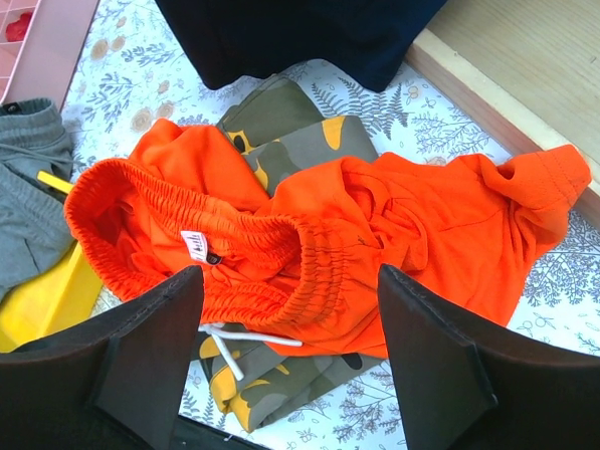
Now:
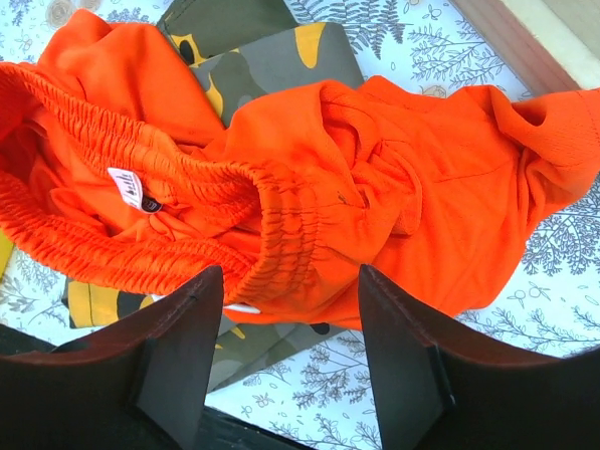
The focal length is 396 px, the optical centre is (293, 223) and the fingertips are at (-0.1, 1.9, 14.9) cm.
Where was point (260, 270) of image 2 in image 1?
[300, 291]
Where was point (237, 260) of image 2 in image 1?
[282, 296]
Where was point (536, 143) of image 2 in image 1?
[513, 193]
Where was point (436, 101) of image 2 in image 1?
[436, 168]
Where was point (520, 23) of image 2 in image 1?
[491, 107]
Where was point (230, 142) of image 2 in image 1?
[274, 207]
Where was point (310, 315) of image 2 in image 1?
[342, 343]
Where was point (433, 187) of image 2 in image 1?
[438, 234]
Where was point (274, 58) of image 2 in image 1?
[307, 144]
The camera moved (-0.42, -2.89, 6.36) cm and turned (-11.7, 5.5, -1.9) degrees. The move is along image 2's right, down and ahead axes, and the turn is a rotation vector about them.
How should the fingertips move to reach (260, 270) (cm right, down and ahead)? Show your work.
In image 1: (300, 291)
Lens distortion: small
Corrected for the turn = (300, 291) rotated by (11.7, -5.5, 1.9) degrees = (261, 209)
Disparity in y = 209 - 270 = -61 px
Pixels from centre = 209 - 223 = -14 px
Depth = (focal length * move down - pixels from centre * move ahead) / disparity = (396 * (-2.89) - (-14) * 6.36) / (-61) = (-1144.44 - (-89.04)) / (-61) = -1055.4 / (-61) = 17.3 cm
Right of the camera = (x - centre x) * depth / focal length = (260 - 293) * 17.3 / 396 = -1.4 cm
Down from the camera = (y - centre y) * depth / focal length = (270 - 223) * 17.3 / 396 = 2.1 cm
Offset = (right, down, depth) - fingertips = (-1.4, 2.1, 17.3) - (-0.1, 1.9, 14.9) = (-1.3, 0.2, 2.4) cm
Would the fingertips close on that exact spot? no
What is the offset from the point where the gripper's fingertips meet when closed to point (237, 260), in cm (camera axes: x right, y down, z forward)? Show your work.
In image 1: (282, 296)
Lens distortion: small
Corrected for the turn = (282, 296) rotated by (11.7, -5.5, 1.9) degrees = (243, 213)
Disparity in y = 213 - 260 = -47 px
Pixels from centre = 213 - 223 = -10 px
Depth = (focal length * move down - pixels from centre * move ahead) / disparity = (396 * (-2.89) - (-10) * 6.36) / (-47) = (-1144.44 - (-63.6)) / (-47) = -1080.84 / (-47) = 23.0 cm
Right of the camera = (x - centre x) * depth / focal length = (237 - 293) * 23.0 / 396 = -3.3 cm
Down from the camera = (y - centre y) * depth / focal length = (260 - 223) * 23.0 / 396 = 2.1 cm
Offset = (right, down, depth) - fingertips = (-3.3, 2.1, 23.0) - (-0.1, 1.9, 14.9) = (-3.2, 0.2, 8.1) cm
Would the fingertips close on that exact spot? no
